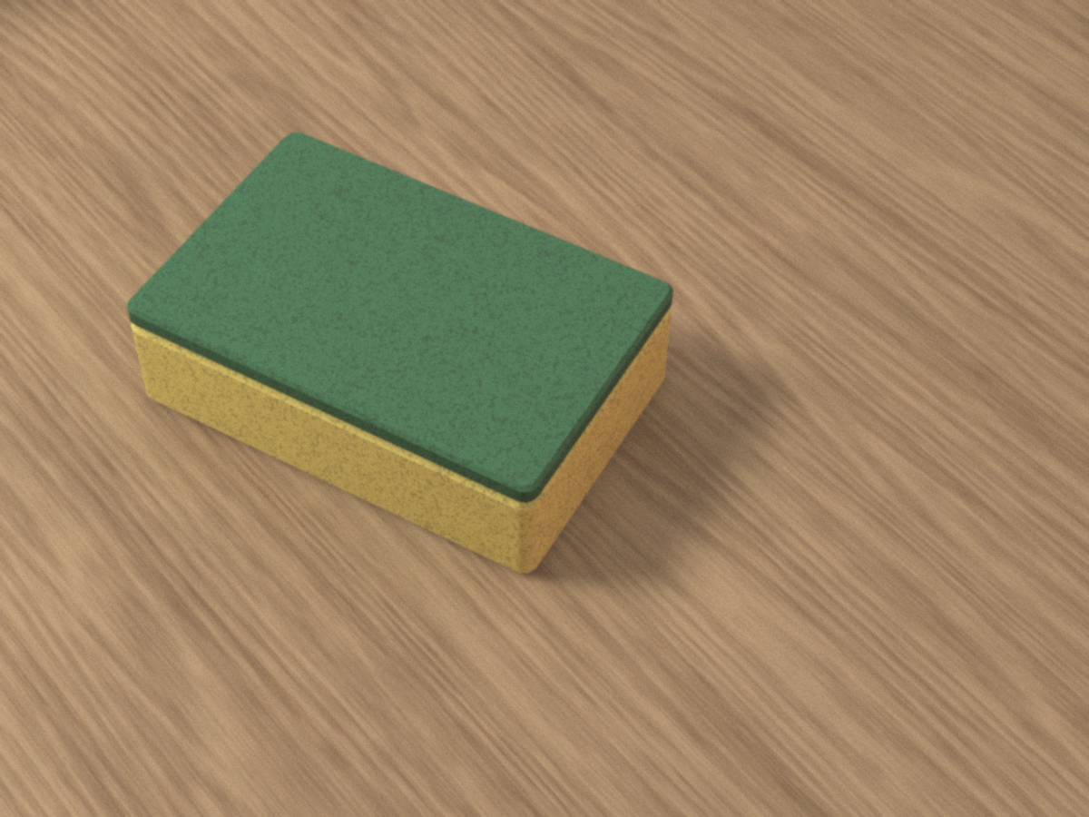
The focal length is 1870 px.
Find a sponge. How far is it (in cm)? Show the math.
Pixel: (405, 346)
Opposite edges: (189, 236), (621, 441)
Apparent size = sqrt((621 - 189)^2 + (441 - 236)^2) = 478 px
Real size: about 11.9 cm
Distance from the camera = focal length * real size / apparent size = 1870 * 11.9 / 478 = 46.6 cm
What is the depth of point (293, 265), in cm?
46.4
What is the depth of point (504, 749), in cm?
41.9
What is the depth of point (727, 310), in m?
0.504
